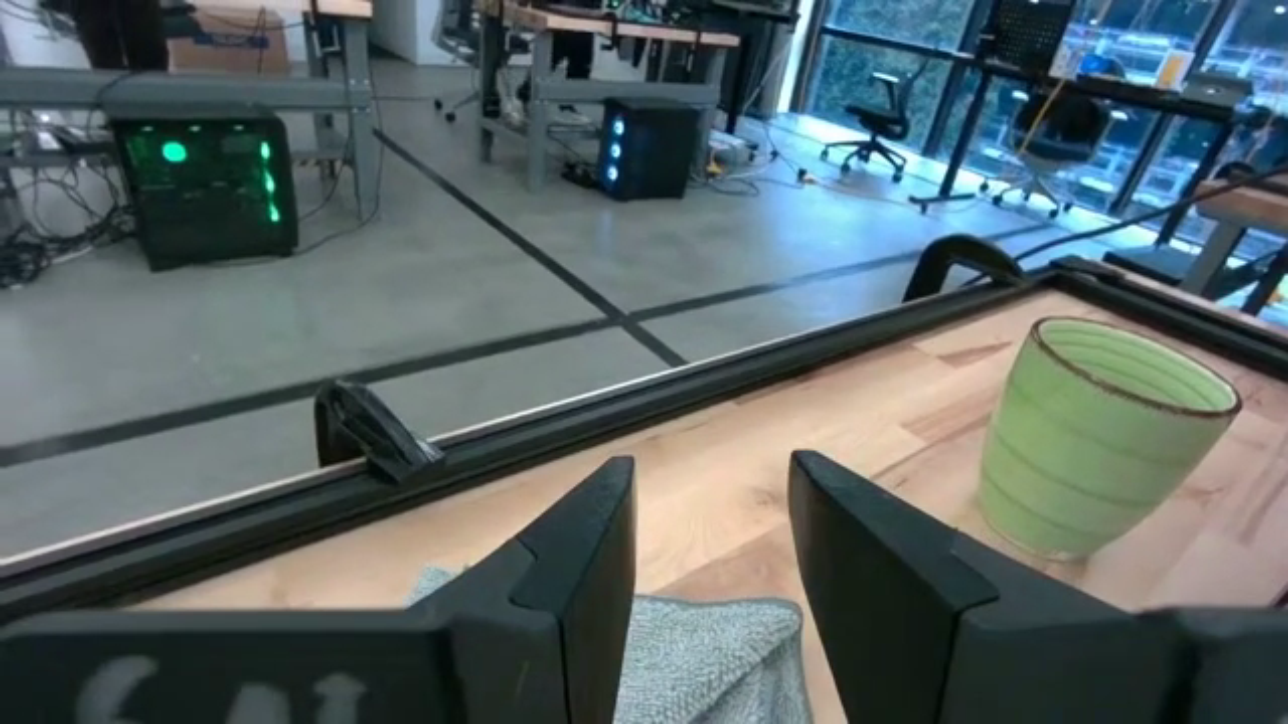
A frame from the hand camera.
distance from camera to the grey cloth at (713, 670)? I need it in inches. 9
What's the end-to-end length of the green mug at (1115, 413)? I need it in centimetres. 12
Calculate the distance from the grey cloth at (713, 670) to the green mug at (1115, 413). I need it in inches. 8
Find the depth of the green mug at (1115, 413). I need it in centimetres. 28
